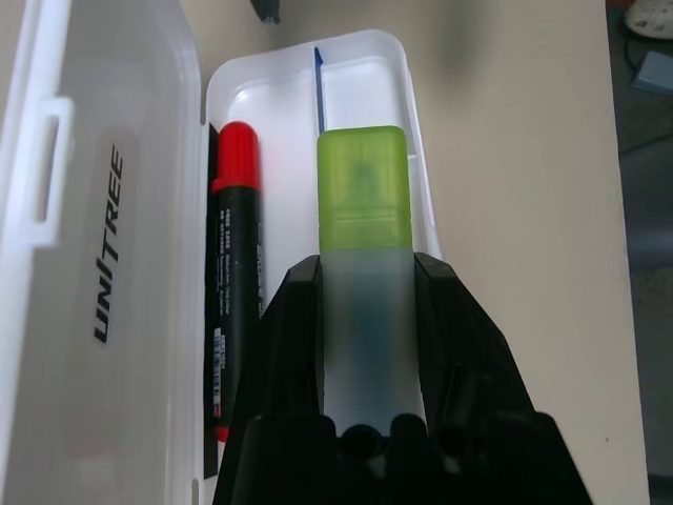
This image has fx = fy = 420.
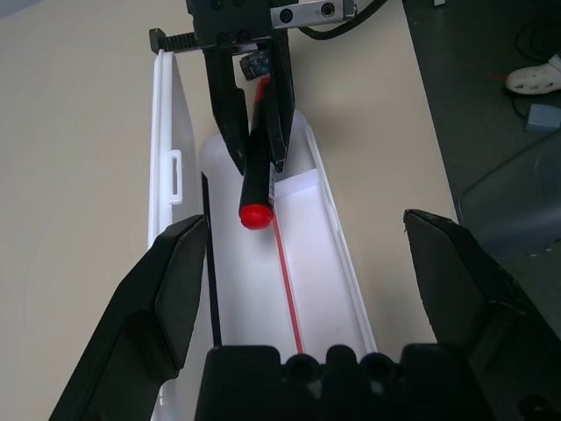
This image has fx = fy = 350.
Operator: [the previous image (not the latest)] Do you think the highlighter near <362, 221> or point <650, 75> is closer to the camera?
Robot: the highlighter near <362, 221>
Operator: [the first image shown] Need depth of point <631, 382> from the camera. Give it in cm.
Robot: about 13.0 centimeters
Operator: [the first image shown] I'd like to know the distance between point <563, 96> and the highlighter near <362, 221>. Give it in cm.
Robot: about 11.6 centimeters
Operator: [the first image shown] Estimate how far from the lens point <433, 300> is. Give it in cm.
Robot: about 9.0 centimeters
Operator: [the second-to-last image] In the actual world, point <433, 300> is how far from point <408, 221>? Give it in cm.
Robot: about 2.6 centimeters
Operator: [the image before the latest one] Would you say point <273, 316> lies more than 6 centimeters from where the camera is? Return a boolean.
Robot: true
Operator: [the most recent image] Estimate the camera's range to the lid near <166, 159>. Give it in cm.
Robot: about 17.9 centimeters
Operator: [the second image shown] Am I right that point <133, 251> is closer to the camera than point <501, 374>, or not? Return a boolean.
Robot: false
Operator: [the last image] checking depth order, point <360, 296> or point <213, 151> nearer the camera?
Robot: point <360, 296>
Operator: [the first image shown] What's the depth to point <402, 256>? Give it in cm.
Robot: about 10.4 centimeters
